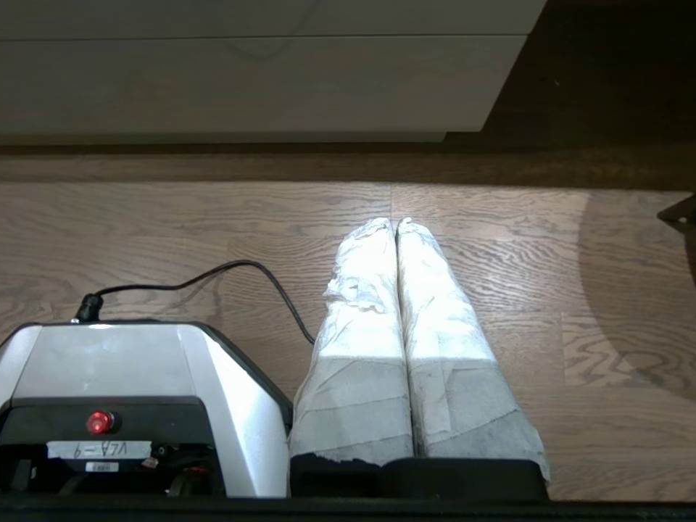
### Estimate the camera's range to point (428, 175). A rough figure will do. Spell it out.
Thirty-five inches.

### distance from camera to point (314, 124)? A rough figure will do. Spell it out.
Thirty-one inches.

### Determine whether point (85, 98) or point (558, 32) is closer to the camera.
Point (85, 98).

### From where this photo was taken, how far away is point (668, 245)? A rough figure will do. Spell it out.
Thirty-three inches.

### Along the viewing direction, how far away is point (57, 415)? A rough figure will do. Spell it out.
Twenty-three inches.

